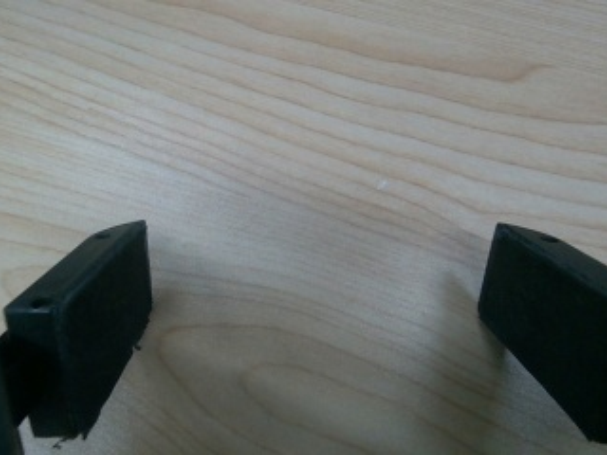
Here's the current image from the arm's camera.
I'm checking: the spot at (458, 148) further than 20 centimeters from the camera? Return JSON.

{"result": false}

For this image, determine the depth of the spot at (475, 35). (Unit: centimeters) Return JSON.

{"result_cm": 15.3}

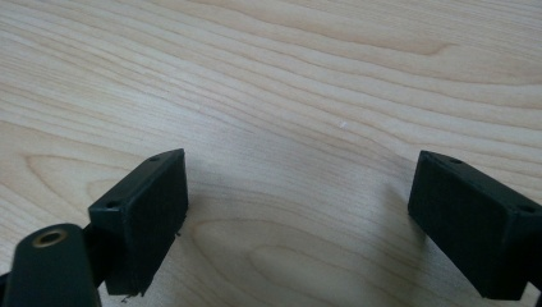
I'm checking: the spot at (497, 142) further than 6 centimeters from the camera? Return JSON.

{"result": true}

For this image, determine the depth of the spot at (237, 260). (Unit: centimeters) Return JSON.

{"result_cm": 9.4}

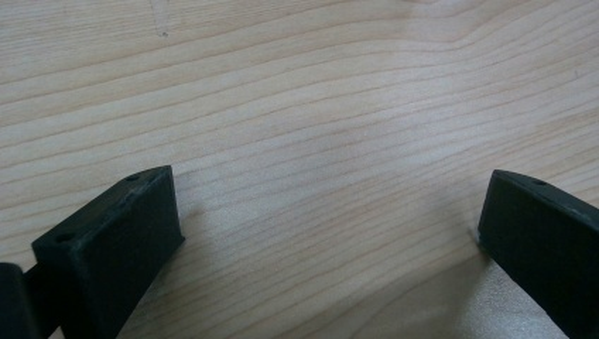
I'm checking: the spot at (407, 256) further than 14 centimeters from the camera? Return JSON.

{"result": false}

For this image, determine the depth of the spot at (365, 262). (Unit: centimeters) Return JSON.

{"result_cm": 9.7}

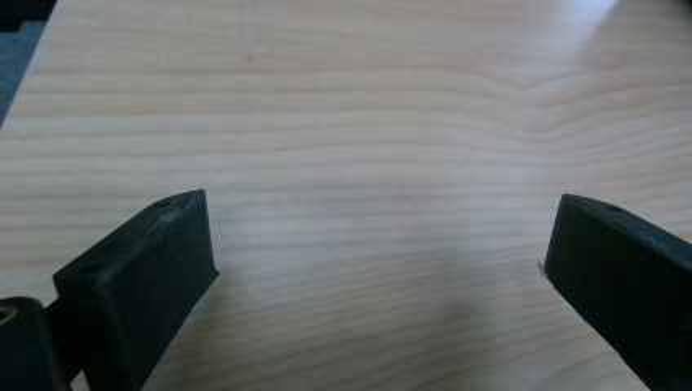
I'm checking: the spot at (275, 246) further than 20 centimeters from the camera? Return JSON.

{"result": false}

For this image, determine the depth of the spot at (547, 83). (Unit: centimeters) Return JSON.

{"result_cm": 16.6}

